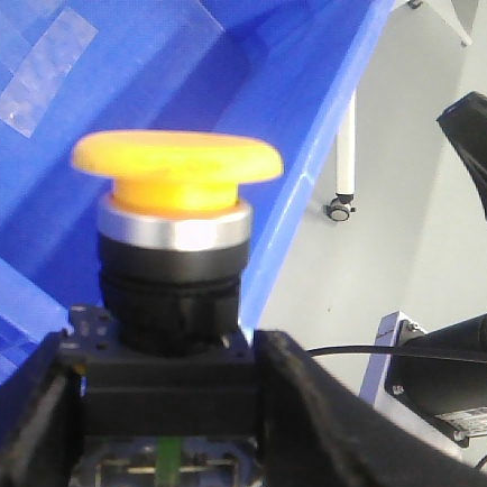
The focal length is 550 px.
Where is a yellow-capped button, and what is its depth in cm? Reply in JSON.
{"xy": [166, 173], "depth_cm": 9.8}
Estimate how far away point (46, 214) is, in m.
0.37
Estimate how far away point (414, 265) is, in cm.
177.9
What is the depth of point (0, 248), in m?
0.35
